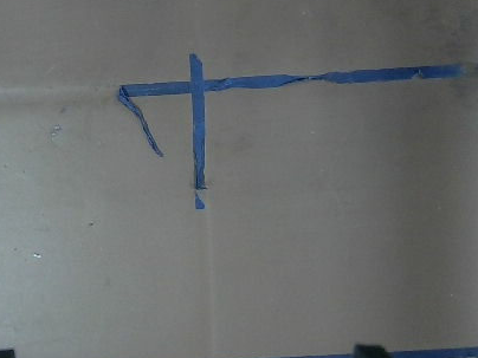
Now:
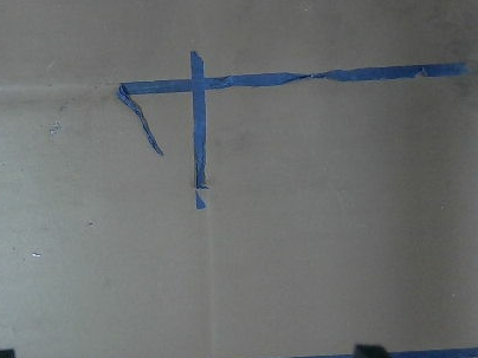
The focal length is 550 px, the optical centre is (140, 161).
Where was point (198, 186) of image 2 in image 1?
[197, 186]
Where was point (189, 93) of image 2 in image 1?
[189, 95]
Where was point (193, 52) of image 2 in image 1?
[192, 55]
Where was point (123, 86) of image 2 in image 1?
[123, 89]
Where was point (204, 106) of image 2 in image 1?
[203, 108]
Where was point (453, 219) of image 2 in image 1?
[451, 219]
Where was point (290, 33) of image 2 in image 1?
[288, 36]
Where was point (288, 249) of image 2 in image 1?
[286, 250]
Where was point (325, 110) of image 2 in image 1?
[323, 111]
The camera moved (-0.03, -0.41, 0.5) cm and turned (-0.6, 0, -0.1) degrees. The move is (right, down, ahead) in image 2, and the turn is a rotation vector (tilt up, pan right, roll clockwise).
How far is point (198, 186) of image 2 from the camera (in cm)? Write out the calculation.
Match in image 1: (197, 186)
Lens distortion: small
With the camera's turn undone = (197, 186) rotated by (0.6, 0, 0.1) degrees = (197, 180)
Disparity in y = 180 - 186 = -6 px, too small to triangulate
Estimated depth ≈ 45.4 cm
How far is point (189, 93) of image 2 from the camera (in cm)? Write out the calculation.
Match in image 1: (189, 95)
Lens distortion: small
With the camera's turn undone = (189, 95) rotated by (0.6, 0, 0.1) degrees = (189, 89)
Disparity in y = 89 - 93 = -4 px, too small to triangulate
Estimated depth ≈ 44.5 cm
